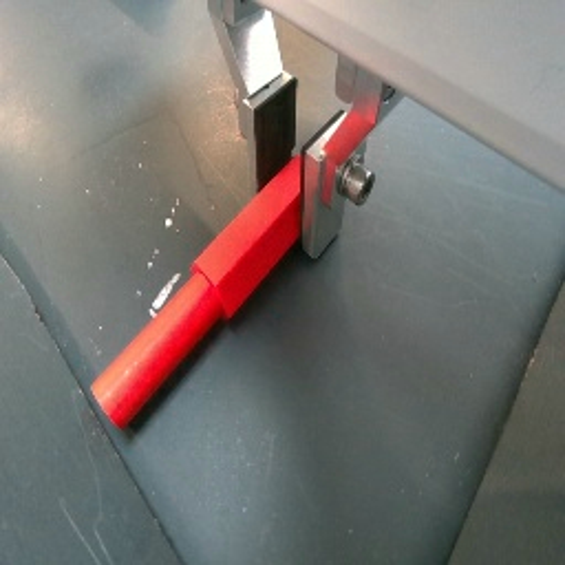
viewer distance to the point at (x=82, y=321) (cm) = 13.6
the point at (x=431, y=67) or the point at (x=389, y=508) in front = point at (x=431, y=67)
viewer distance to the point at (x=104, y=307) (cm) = 13.8
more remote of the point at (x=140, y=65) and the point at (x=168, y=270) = point at (x=140, y=65)
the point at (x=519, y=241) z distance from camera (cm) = 14.7
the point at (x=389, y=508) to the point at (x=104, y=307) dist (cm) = 11.8
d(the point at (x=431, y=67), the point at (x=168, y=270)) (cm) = 11.3
